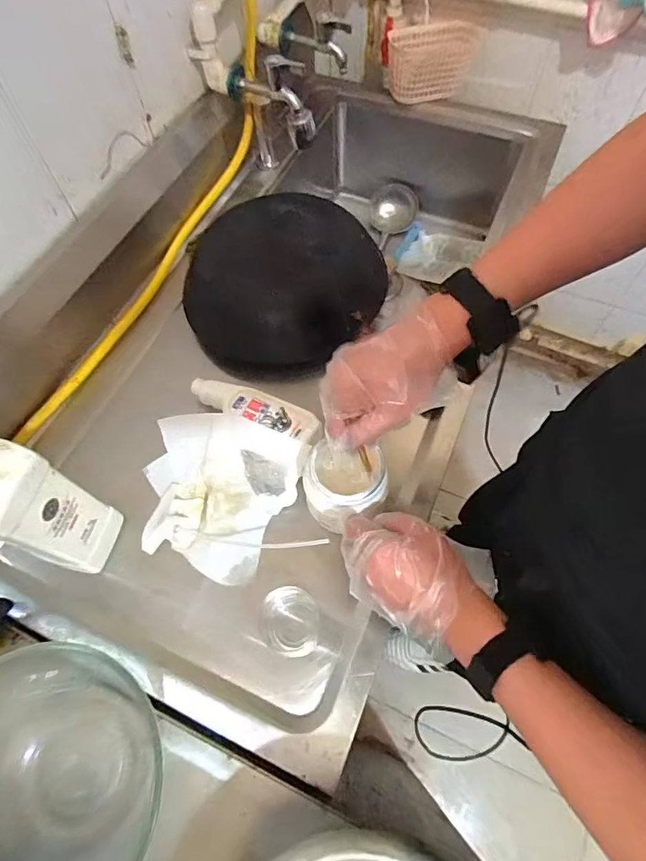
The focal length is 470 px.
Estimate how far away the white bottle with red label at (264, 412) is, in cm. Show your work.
Edge pixels: (191, 383), (321, 432)
True size ≈ 18.8 cm
Size in pixels = √((321 - 191)² + (432 - 383)²) = 139 px
Distance from the camera = focal length × true size / size in pixels = 470 × 18.8 / 139 = 63.6 cm
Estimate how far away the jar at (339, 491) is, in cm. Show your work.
Edge pixels: (337, 443), (337, 534)
True size ≈ 10.6 cm
Size in pixels = 534 - 443 = 91 px
Distance from the camera = focal length × true size / size in pixels = 470 × 10.6 / 91 = 54.7 cm
